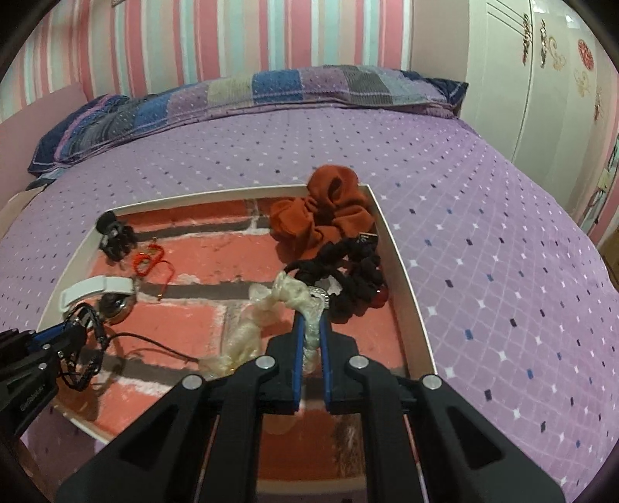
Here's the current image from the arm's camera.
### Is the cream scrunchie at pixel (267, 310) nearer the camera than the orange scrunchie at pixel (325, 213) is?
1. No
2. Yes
2

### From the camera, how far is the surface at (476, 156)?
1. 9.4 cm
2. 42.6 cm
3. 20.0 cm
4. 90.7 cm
2

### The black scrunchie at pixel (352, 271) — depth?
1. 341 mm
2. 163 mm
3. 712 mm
2

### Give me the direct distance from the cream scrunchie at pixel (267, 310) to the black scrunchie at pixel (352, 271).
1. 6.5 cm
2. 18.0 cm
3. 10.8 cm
1

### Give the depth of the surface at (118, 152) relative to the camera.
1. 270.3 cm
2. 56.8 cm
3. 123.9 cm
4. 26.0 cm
2

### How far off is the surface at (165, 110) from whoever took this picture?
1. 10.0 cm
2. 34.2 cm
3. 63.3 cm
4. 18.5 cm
3

